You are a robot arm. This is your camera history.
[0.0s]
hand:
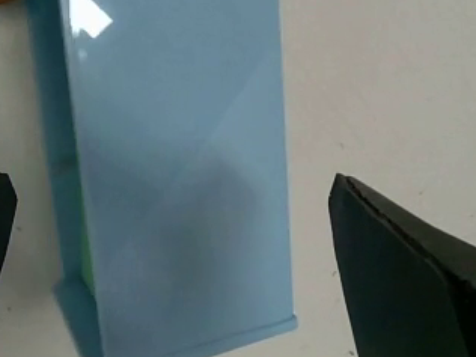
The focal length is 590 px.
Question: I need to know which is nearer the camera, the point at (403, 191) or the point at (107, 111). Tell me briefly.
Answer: That would be the point at (107, 111).

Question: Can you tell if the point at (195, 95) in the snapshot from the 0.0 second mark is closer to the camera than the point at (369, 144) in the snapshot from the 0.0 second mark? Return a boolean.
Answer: true

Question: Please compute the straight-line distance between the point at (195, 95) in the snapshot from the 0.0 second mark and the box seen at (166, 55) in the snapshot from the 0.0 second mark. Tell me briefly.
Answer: Approximately 0.6 inches.

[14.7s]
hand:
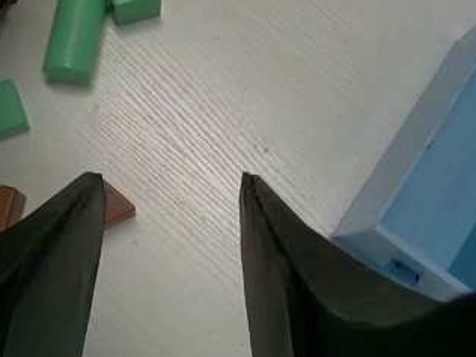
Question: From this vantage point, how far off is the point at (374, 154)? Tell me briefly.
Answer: 15.0 inches.

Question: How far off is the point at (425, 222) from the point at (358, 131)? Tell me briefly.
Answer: Straight line: 2.7 inches.

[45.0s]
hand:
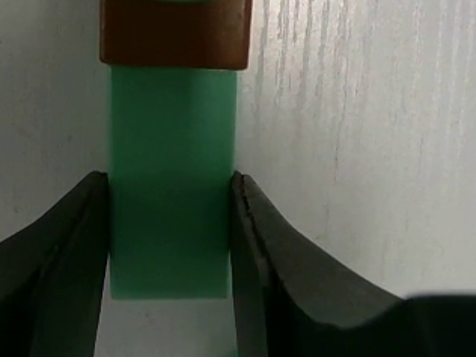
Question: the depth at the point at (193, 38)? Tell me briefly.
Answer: The depth is 4.4 inches.

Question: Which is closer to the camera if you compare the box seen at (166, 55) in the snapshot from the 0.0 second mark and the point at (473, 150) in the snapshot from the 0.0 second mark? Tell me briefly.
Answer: Closer: the box seen at (166, 55) in the snapshot from the 0.0 second mark

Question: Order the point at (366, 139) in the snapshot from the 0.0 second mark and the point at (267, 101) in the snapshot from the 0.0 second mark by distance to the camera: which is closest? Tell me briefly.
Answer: The point at (267, 101) in the snapshot from the 0.0 second mark is closest.

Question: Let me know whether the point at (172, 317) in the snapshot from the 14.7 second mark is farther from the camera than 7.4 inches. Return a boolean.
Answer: true

